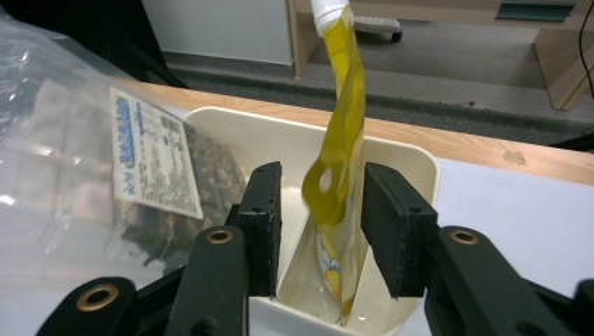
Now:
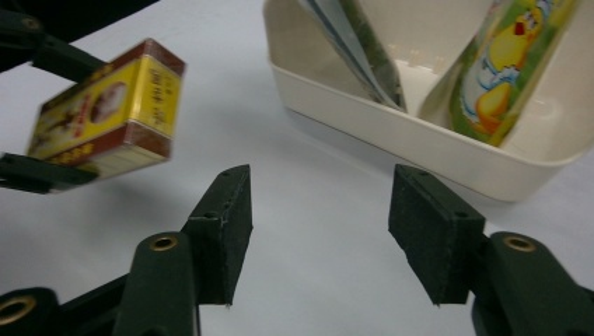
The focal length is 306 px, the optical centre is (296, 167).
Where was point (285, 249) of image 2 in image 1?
out of view
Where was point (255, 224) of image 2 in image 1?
out of view
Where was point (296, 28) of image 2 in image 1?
hidden
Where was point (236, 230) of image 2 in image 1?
on the gripper
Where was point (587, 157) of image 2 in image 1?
hidden
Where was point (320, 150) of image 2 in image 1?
hidden
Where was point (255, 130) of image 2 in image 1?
hidden
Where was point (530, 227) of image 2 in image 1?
out of view
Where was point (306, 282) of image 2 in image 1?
out of view
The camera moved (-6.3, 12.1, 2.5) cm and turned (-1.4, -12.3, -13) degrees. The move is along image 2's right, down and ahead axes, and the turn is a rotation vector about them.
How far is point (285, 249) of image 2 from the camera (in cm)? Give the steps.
In image 1: out of view, so can't triangulate
Depth ≈ 19.6 cm
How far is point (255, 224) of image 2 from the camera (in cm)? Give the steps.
In image 1: out of view, so can't triangulate
Depth ≈ 21.0 cm
